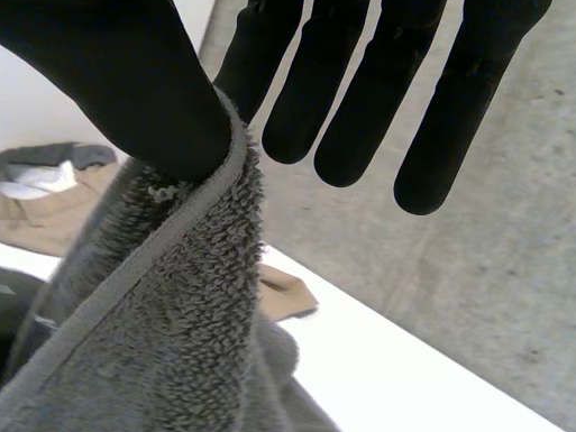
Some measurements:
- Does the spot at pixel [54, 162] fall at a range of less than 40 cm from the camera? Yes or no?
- No
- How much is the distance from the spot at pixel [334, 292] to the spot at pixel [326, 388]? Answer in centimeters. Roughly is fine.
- 22 cm
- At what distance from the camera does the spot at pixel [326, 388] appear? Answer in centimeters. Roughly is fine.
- 52 cm
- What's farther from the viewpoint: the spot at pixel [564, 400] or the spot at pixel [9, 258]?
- The spot at pixel [564, 400]
